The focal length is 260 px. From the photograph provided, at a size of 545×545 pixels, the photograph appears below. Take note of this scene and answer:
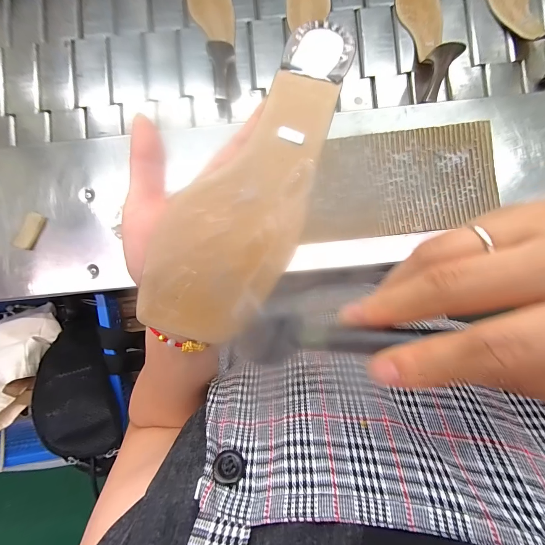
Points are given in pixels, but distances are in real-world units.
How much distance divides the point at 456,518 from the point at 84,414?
465mm

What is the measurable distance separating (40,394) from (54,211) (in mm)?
296

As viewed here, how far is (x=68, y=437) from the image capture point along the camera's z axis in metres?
0.363

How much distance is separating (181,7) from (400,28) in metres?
0.399

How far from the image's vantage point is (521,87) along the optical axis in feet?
1.486

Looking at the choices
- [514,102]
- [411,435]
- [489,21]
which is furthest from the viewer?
[489,21]

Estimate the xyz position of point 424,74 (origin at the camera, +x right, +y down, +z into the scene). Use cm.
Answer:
(26.4, -34.4, 45.0)

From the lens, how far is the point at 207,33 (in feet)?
1.550

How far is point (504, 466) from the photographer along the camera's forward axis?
14.0 centimetres

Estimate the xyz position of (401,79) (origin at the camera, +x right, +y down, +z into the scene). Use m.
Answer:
(0.229, -0.341, 0.459)

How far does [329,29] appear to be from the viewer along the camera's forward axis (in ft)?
0.591

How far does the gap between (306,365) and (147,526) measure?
12.9 cm

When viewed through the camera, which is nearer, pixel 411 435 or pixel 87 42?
pixel 411 435

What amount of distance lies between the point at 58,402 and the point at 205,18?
0.700 m

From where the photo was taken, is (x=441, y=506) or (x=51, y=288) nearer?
(x=441, y=506)

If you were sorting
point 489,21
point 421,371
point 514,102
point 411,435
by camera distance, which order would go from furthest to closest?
1. point 489,21
2. point 514,102
3. point 411,435
4. point 421,371

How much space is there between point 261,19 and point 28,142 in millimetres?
478

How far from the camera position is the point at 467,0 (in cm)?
46.2

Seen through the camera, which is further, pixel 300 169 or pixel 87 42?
pixel 87 42

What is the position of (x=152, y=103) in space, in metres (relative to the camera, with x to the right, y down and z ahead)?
(-0.217, -0.305, 0.468)

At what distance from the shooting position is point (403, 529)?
129mm

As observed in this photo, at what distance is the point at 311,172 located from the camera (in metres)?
0.156

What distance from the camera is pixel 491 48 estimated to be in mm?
459
